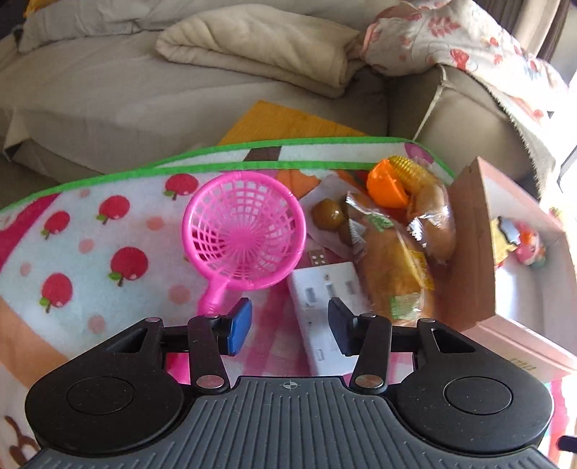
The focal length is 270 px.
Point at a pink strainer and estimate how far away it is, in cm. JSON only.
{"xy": [245, 234], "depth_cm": 19.4}
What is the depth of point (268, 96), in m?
0.449
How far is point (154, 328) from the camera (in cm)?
8.3
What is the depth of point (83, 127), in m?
0.399
